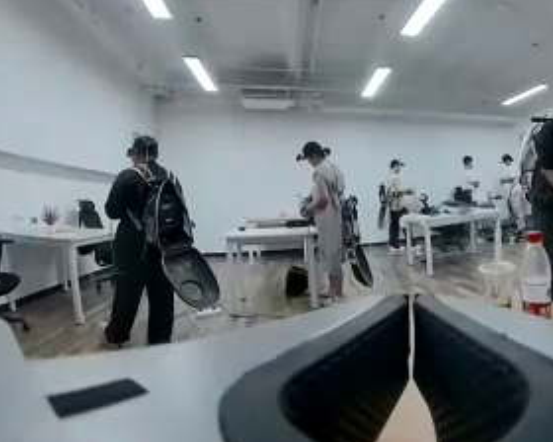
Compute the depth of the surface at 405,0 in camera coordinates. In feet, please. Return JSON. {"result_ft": 9.5}
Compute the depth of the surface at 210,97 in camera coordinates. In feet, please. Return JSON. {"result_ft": 19.1}
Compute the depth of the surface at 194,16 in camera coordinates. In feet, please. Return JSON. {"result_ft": 11.7}
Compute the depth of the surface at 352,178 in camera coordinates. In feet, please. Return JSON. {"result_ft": 18.5}
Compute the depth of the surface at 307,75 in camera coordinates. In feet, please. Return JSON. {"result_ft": 17.5}
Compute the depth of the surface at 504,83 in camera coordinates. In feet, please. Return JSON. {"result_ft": 15.1}
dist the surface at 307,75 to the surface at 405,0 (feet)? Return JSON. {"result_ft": 8.6}
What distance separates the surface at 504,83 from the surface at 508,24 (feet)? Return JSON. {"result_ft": 7.6}
